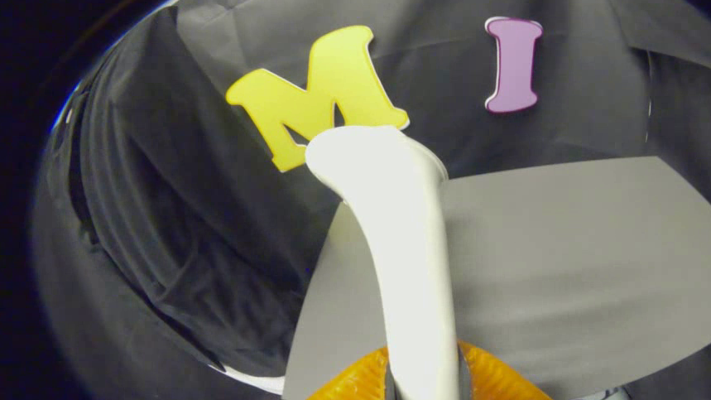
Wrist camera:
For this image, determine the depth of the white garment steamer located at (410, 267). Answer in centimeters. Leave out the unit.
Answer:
11.5
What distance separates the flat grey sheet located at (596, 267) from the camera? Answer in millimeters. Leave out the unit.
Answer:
146
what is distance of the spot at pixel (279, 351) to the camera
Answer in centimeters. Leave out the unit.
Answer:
32.4
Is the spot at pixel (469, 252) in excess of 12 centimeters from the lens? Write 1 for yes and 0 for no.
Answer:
1
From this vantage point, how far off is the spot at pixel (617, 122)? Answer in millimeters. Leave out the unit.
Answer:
422
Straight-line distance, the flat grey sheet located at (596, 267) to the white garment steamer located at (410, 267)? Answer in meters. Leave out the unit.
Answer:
0.176
